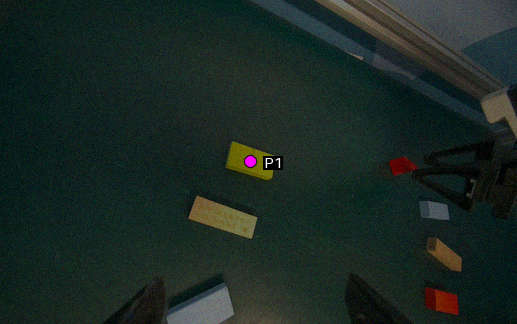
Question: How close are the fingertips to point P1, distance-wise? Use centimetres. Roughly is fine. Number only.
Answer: 14

